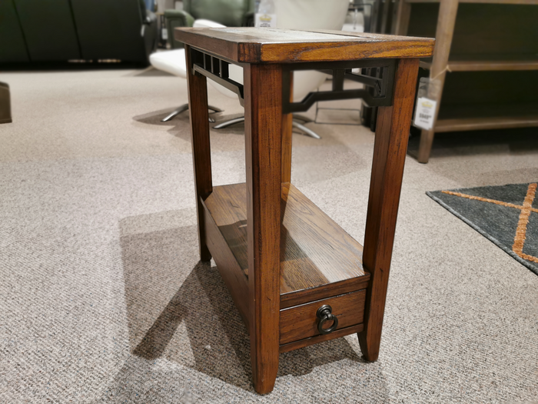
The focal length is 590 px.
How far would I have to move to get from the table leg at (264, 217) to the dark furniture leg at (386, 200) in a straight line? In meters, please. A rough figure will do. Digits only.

0.2

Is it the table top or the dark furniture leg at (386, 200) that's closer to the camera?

table top

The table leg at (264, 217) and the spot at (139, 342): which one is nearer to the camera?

table leg at (264, 217)

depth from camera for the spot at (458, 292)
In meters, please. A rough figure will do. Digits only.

1.4

